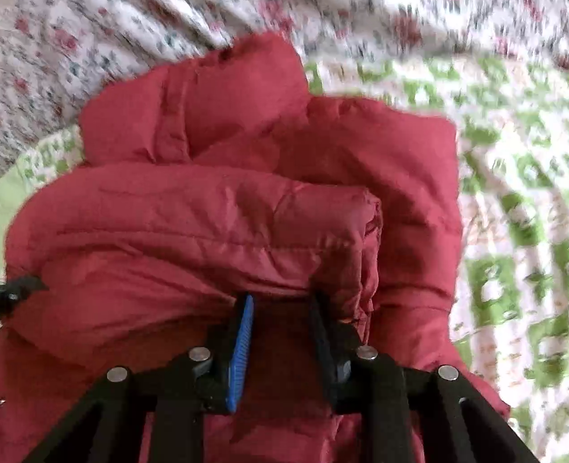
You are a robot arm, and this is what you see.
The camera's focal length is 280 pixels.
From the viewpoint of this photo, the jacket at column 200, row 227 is 0.117 m away.
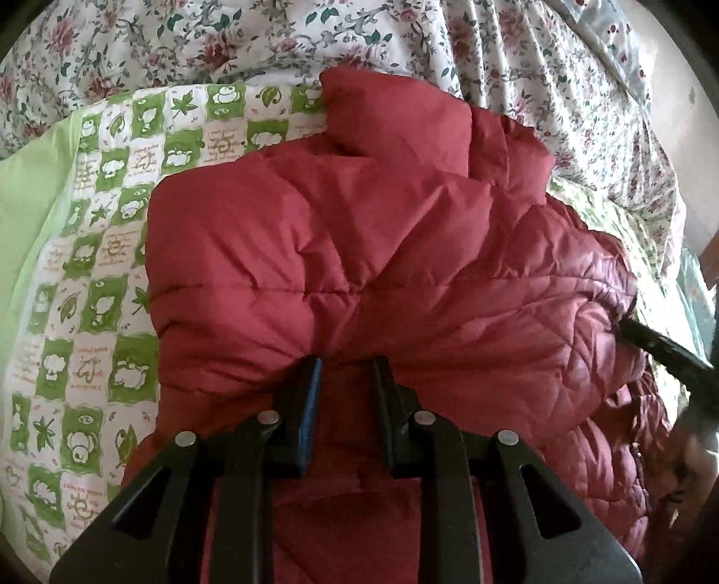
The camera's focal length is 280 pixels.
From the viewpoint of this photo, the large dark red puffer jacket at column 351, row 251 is 0.117 m away.
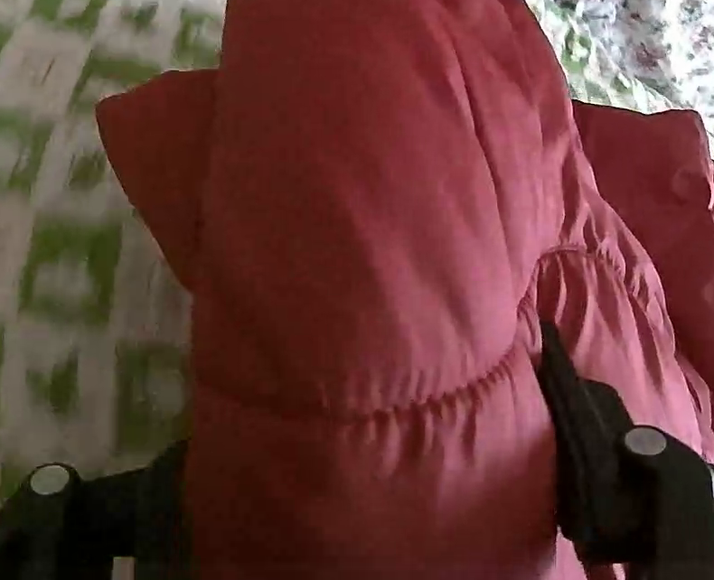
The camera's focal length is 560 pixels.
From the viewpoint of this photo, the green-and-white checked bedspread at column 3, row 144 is 0.195 m away.
